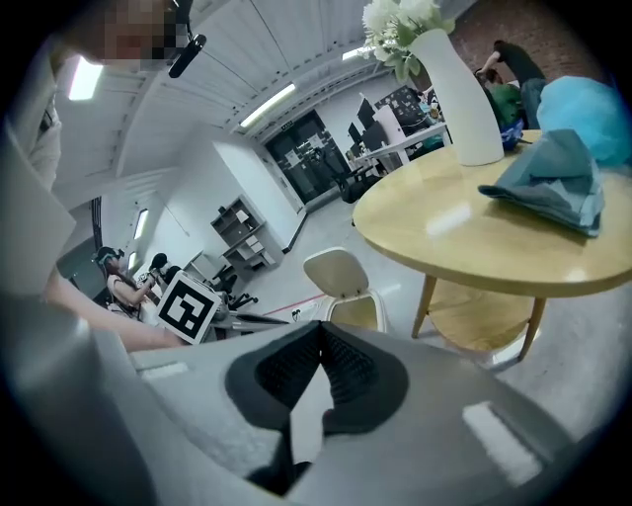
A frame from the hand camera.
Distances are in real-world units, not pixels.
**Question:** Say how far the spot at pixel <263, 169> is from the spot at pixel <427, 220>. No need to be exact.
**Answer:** 3.9 meters.

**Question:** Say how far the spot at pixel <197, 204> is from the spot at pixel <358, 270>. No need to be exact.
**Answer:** 3.3 meters.

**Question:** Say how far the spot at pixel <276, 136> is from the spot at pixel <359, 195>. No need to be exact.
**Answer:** 4.0 meters.

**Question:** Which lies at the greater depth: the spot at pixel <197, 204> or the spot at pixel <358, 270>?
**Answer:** The spot at pixel <197, 204>.

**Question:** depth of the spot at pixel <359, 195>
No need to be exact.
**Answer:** 1.8 meters.

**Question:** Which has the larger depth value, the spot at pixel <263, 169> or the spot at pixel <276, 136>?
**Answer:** The spot at pixel <276, 136>.

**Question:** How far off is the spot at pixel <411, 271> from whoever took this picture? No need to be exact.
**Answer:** 0.9 meters.

